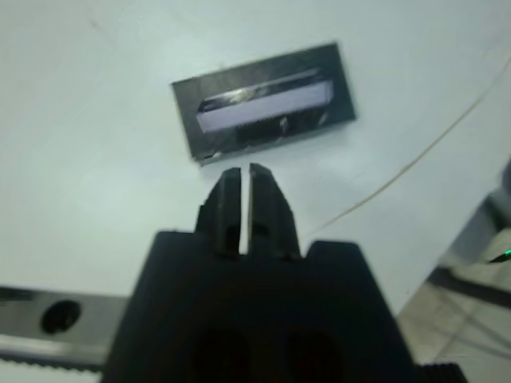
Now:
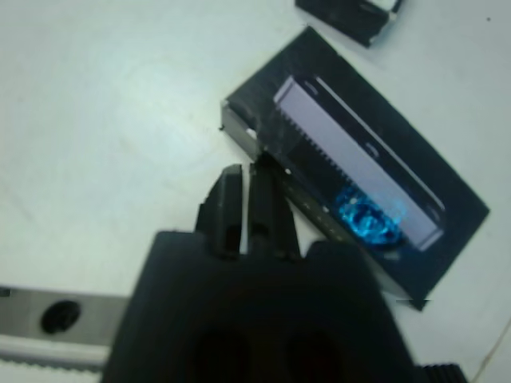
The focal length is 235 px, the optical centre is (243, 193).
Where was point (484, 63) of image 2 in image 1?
out of view
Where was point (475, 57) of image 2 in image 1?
out of view
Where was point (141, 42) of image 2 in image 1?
out of view
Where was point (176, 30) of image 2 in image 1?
out of view
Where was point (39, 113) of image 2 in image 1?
out of view
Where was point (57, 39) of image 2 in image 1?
out of view
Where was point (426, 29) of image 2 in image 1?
out of view
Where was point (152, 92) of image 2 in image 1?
out of view
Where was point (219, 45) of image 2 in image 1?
out of view
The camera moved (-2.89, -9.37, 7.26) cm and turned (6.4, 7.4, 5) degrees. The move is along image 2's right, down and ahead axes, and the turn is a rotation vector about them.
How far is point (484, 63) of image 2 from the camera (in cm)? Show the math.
Same point in image 1: out of view, so can't triangulate
Depth ≈ 13.4 cm
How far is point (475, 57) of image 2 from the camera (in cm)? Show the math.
Same point in image 1: out of view, so can't triangulate
Depth ≈ 13.4 cm
